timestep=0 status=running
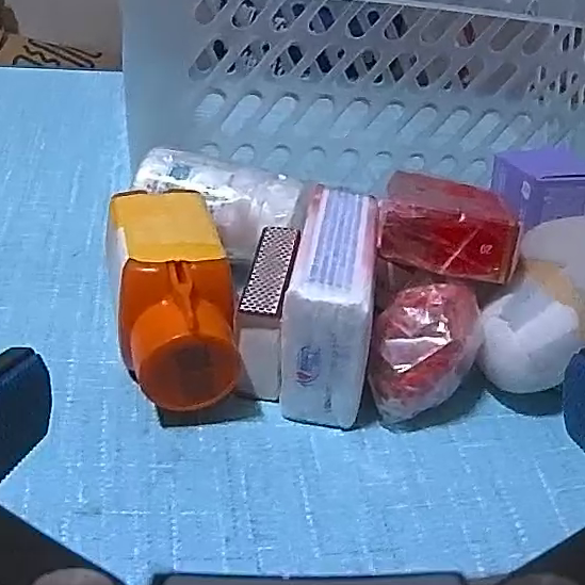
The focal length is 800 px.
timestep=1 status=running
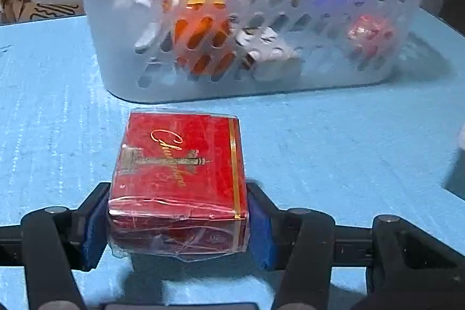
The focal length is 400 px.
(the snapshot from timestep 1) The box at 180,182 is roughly 46mm across.
